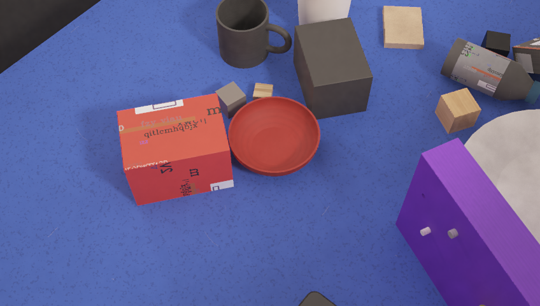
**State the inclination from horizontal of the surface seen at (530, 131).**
15 degrees.

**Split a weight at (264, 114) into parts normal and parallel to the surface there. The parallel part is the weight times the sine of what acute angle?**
37 degrees.

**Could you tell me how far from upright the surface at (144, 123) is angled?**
90 degrees.

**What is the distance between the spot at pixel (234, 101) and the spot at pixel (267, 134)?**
62 millimetres.

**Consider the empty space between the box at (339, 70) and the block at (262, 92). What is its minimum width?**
39 millimetres.

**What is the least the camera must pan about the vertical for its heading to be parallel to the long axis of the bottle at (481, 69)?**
58 degrees.

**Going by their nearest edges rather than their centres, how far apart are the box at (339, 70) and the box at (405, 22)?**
58 millimetres.

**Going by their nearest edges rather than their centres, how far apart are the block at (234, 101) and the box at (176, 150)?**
24 millimetres.

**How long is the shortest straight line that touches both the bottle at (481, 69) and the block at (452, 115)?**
21 millimetres.

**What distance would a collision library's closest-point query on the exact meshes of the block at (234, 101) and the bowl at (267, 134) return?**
14 millimetres.

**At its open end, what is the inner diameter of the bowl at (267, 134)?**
113 millimetres.

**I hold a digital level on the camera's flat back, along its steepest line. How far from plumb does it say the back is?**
58 degrees.

